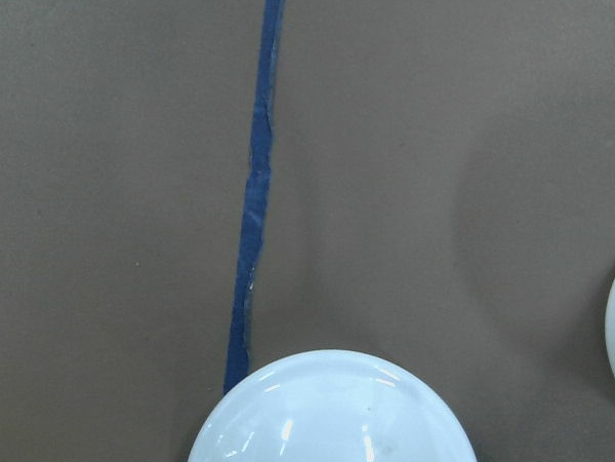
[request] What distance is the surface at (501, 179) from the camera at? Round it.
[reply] 19 centimeters
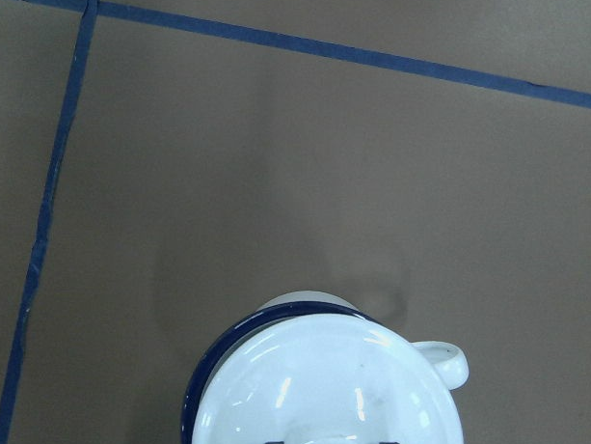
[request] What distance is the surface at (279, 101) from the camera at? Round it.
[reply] 30 centimeters
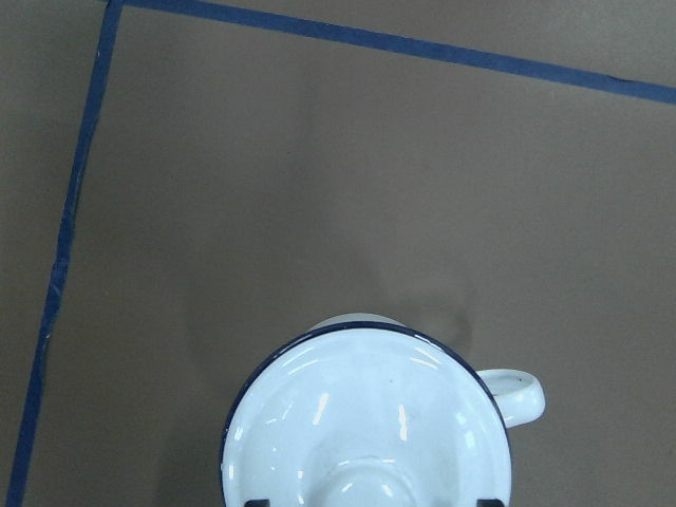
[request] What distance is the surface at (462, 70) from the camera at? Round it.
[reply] 29 centimeters
